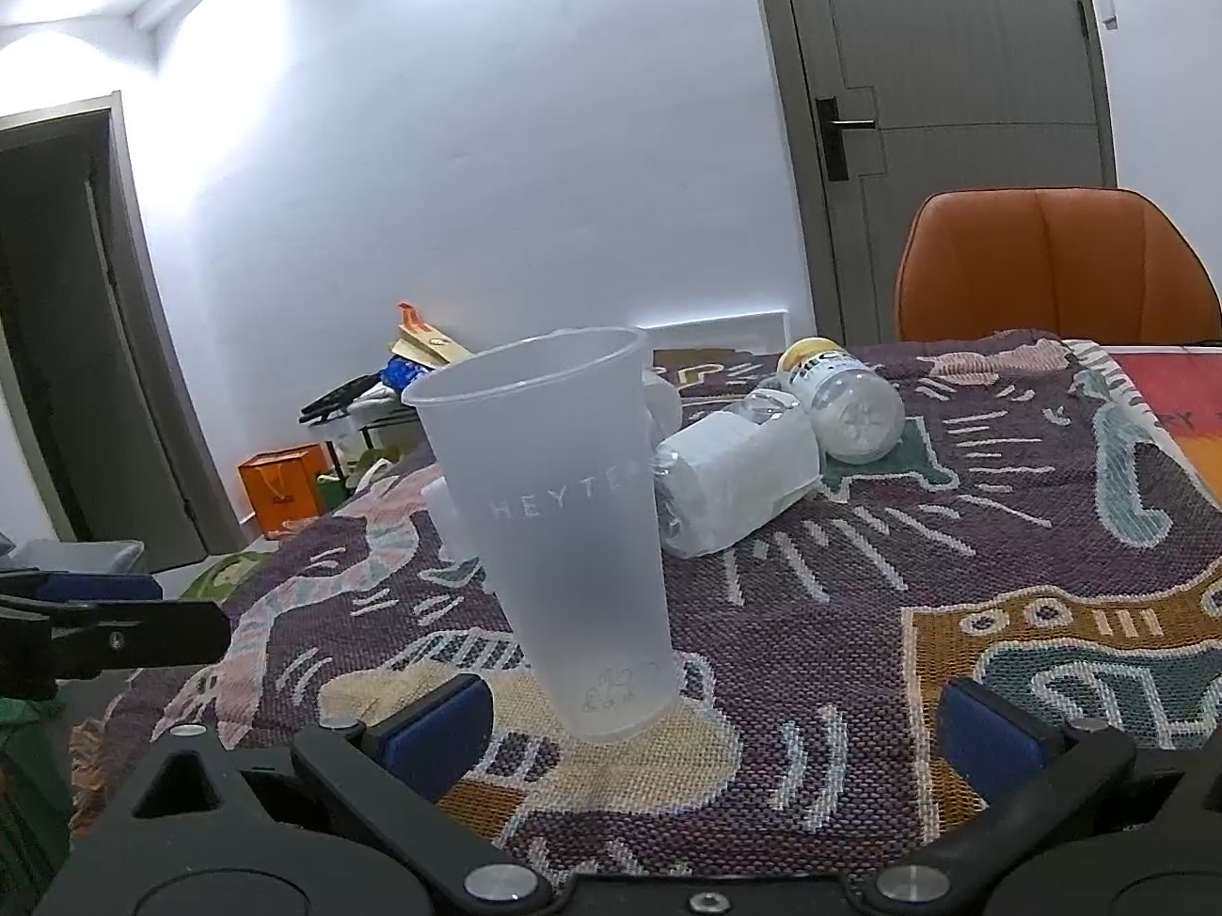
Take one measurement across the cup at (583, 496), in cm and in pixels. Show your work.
Actual span: about 16.2 cm
Edge pixels: (514, 343), (676, 698)
Span in the image = sqrt((676 - 514)^2 + (698 - 343)^2) = 390 px
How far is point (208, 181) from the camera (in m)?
1.95
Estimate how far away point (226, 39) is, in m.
1.67
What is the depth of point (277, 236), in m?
2.03
